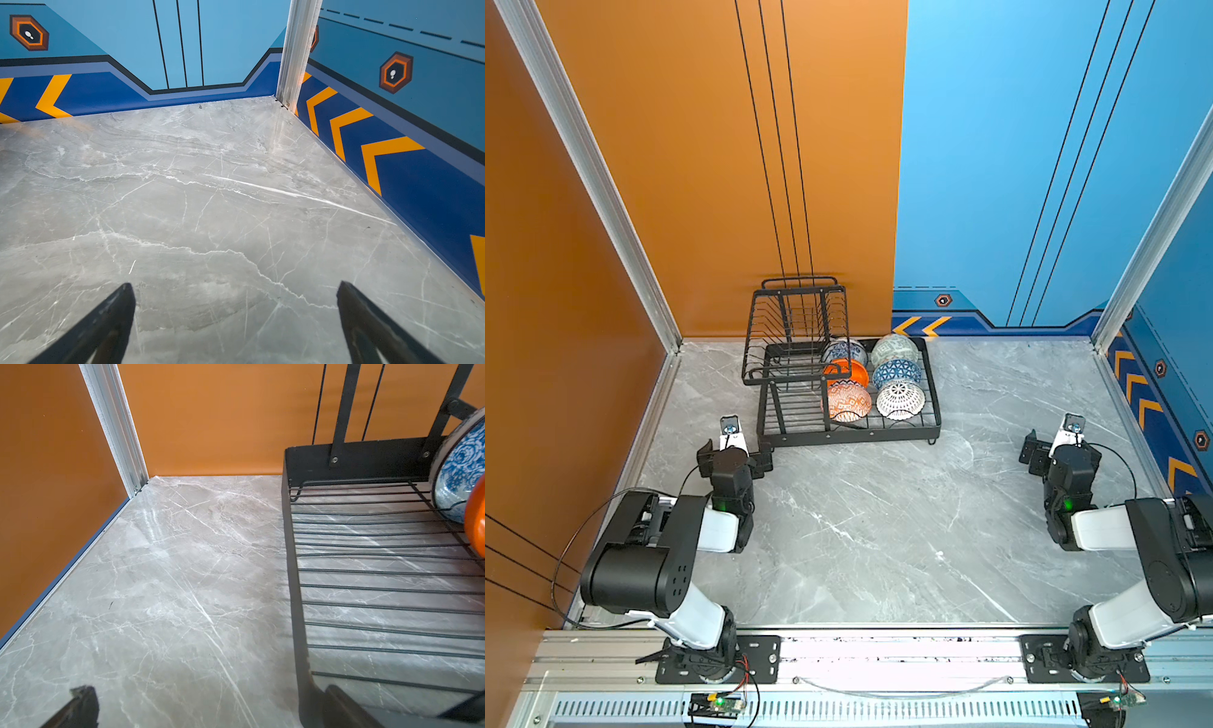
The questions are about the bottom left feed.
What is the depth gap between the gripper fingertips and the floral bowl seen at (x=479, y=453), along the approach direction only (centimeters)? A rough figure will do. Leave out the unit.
16
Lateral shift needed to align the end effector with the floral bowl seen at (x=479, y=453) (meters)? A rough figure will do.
right 0.24
